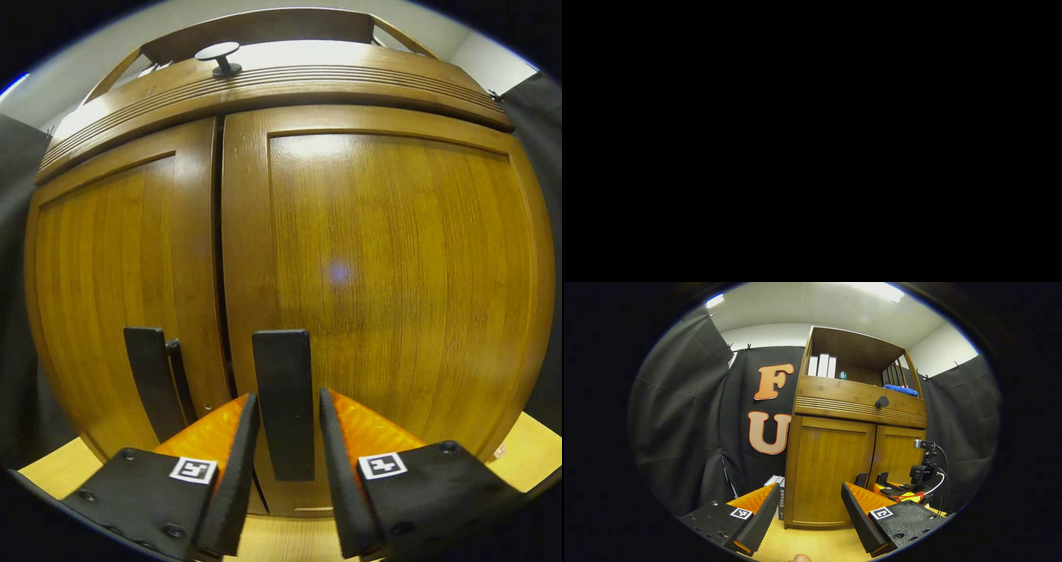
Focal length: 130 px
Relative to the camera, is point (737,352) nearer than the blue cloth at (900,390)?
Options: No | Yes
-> No
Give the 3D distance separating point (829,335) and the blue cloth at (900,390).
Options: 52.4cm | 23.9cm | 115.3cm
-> 52.4cm
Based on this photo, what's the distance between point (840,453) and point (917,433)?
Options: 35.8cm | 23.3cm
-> 35.8cm
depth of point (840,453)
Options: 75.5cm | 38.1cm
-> 38.1cm
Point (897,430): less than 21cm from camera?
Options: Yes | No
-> No
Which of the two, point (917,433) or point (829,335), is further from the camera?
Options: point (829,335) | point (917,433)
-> point (829,335)
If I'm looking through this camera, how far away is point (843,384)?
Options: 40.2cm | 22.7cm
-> 40.2cm
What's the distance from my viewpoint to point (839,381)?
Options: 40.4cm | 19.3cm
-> 40.4cm
